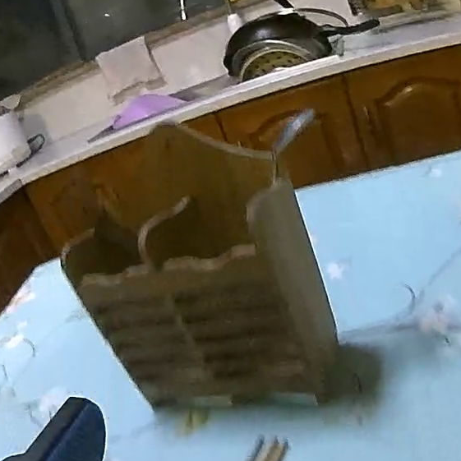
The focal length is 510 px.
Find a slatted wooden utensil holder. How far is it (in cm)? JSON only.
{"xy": [200, 282], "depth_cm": 29.0}
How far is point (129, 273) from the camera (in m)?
0.302
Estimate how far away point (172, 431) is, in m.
0.338
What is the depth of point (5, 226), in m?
1.376
